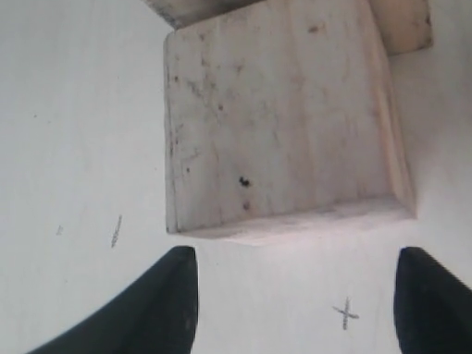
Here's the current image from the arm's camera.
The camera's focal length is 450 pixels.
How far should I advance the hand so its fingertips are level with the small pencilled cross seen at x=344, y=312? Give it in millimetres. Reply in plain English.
For the fingertips to be even with the small pencilled cross seen at x=344, y=312, the arm must advance 26 mm.
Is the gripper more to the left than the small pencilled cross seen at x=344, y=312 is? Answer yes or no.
Yes.
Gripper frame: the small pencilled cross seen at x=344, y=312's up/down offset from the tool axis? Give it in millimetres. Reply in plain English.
According to the wrist camera, the small pencilled cross seen at x=344, y=312 sits relative to the claw's center line at 34 mm down.
